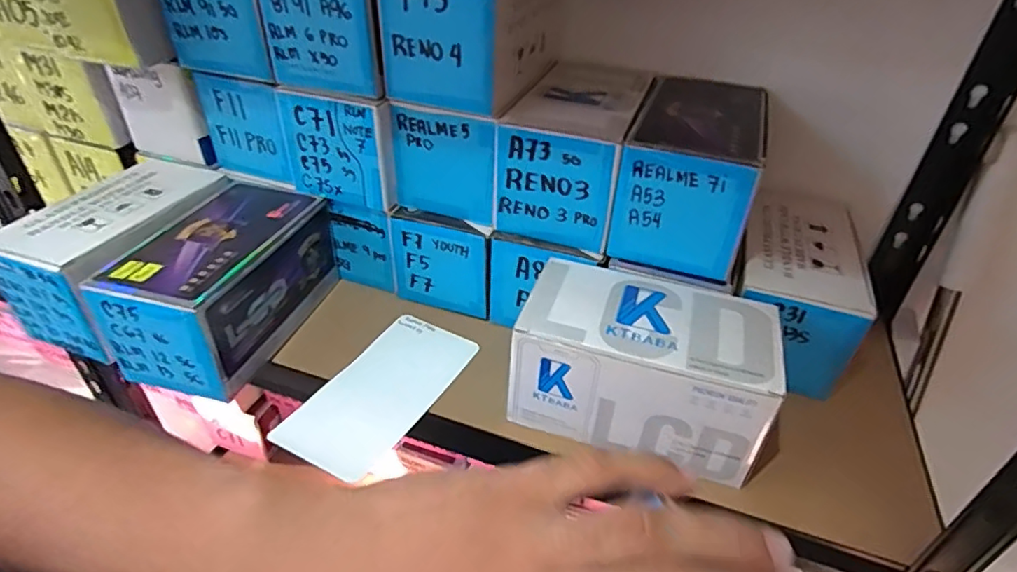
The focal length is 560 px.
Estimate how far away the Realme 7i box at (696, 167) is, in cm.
47.3
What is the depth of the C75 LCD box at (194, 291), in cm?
47.6
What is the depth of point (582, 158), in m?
0.447
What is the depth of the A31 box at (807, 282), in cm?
49.7
